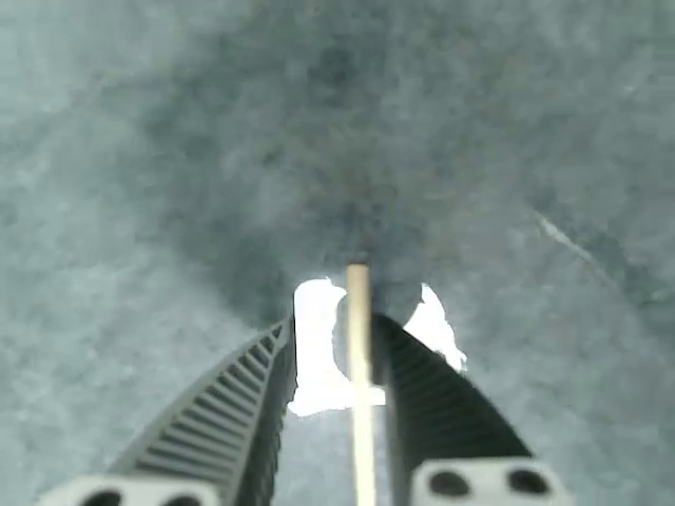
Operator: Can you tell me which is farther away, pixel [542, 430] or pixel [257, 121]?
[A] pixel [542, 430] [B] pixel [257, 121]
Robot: [A]
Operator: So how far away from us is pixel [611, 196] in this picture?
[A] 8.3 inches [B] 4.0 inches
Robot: [B]
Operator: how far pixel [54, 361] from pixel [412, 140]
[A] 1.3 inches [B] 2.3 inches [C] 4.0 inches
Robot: [C]
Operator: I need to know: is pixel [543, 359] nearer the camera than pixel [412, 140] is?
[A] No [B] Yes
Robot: [A]
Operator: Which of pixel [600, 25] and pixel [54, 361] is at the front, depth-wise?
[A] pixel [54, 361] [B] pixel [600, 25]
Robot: [B]
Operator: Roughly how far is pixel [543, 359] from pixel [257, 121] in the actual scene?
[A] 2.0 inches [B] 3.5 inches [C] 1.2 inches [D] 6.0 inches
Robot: [B]
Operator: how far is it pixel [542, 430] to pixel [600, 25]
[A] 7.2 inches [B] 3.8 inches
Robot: [B]
